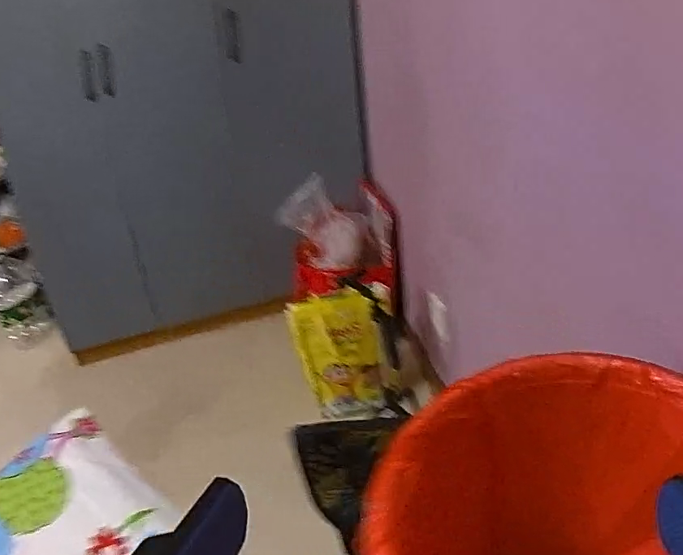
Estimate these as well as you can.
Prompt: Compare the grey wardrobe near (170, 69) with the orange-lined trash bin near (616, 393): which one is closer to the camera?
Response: The orange-lined trash bin.

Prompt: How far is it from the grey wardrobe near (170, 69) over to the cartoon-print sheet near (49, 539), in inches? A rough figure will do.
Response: Around 54 inches.

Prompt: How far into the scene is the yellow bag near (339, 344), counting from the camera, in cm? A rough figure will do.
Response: Around 116 centimetres.

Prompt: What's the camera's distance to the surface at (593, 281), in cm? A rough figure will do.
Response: Around 45 centimetres.

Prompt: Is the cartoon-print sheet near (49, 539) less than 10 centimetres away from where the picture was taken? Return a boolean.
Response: False

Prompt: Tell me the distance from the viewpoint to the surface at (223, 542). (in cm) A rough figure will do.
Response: Around 10 centimetres.

